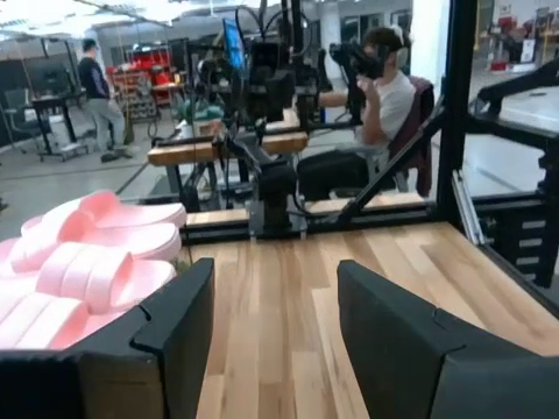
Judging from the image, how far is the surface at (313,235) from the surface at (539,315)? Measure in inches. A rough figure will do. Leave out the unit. 16
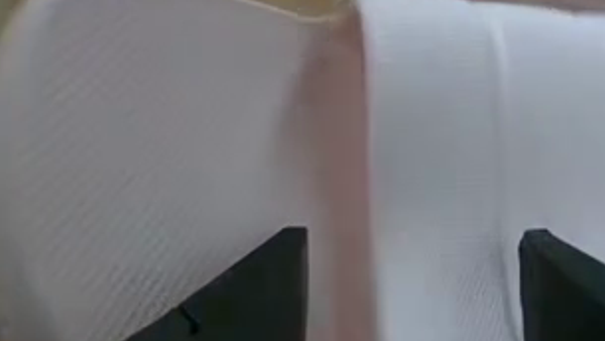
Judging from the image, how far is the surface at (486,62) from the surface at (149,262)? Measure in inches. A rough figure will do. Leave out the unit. 3
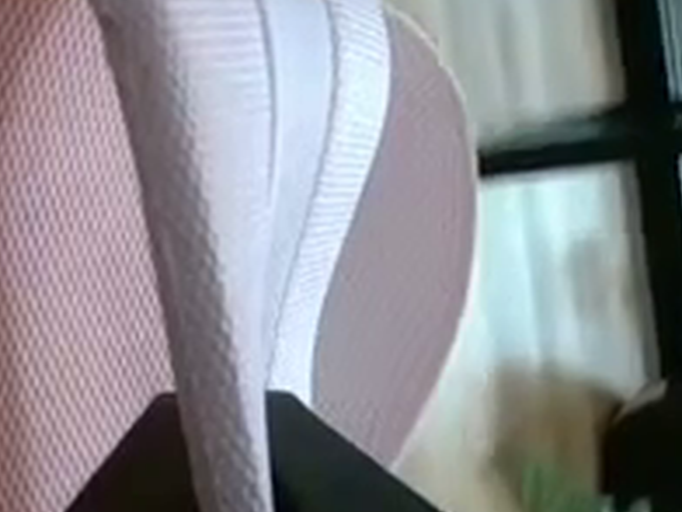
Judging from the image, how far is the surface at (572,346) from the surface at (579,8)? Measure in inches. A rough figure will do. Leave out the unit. 6
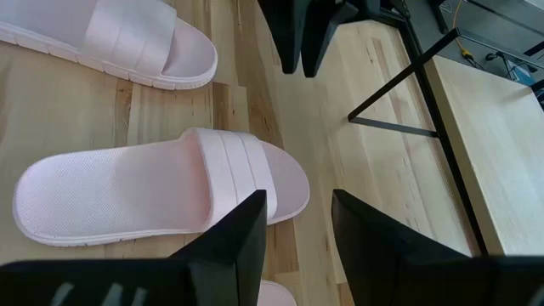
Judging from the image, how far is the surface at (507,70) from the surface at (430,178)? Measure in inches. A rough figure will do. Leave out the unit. 134
